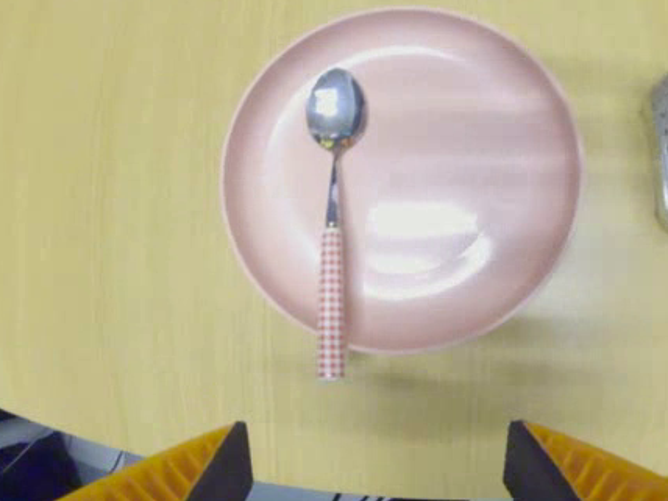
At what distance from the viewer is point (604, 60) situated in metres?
0.25

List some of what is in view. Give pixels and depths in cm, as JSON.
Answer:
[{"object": "pink plate", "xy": [472, 119], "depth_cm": 26.7}, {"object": "spoon", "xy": [333, 211], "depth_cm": 27.3}, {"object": "wooden table", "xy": [81, 119], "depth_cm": 34.8}]

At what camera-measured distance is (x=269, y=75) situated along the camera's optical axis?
273mm

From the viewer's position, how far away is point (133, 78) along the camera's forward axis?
0.34 metres

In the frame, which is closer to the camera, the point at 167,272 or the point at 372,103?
the point at 372,103

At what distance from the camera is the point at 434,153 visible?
10.75 inches

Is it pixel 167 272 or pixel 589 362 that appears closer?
pixel 589 362

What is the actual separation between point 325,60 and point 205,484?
26.2 centimetres

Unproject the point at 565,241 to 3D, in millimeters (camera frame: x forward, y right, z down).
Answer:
(235, 116, -4)

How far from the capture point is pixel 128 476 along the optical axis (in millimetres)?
107

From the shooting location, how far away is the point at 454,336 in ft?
0.81

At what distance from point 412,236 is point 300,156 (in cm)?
8.5

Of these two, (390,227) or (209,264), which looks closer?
(390,227)

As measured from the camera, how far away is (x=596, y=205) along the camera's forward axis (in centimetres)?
24.9

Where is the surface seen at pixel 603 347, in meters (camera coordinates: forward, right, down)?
(0.247, 0.148, 0.065)

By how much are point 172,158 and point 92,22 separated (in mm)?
183

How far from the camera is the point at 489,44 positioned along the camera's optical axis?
251mm

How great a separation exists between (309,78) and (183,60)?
0.11 meters
